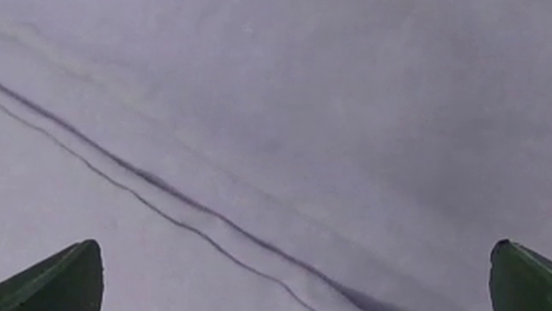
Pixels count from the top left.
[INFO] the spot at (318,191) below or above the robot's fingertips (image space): above
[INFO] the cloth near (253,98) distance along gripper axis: 8.8 cm
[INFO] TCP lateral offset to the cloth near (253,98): left: 1.5 cm
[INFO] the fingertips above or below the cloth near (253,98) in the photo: below
